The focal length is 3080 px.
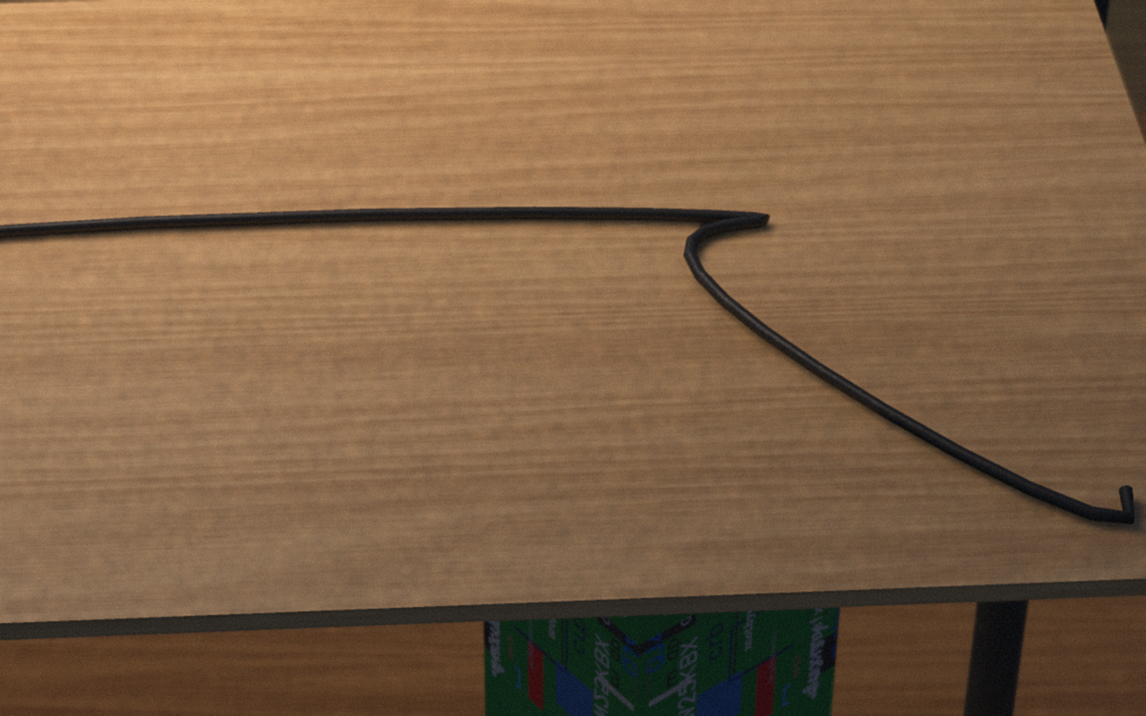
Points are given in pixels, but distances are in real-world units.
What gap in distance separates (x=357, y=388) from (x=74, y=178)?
11.1 centimetres

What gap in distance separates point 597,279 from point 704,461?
7.0cm

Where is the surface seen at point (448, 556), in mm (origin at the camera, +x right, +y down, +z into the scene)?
(-27, 43, 660)

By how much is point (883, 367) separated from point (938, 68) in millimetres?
127

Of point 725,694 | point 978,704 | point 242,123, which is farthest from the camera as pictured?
point 978,704

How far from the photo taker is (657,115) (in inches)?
31.13

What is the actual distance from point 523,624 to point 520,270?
15.9 centimetres

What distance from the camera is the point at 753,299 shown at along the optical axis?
0.731 metres

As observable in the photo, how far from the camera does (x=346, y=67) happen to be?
0.807 metres

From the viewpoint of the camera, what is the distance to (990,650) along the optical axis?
0.999 meters

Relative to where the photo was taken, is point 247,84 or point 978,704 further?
point 978,704

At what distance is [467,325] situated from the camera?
723 millimetres

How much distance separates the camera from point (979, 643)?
1.001 metres

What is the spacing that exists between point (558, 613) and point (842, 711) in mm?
410

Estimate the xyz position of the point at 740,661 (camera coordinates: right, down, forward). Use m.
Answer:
(0.047, 0.084, 0.854)

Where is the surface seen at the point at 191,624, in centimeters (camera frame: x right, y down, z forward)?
(-8.0, 5.6, 64.7)

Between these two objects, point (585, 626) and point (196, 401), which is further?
point (585, 626)

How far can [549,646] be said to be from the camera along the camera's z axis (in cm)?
85.9

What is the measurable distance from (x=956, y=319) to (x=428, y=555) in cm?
14.7

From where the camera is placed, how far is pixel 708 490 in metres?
0.677

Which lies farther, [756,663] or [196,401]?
[756,663]

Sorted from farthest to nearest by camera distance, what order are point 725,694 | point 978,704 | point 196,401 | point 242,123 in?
point 978,704 > point 725,694 > point 242,123 > point 196,401

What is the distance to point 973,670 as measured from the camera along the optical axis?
1010 mm
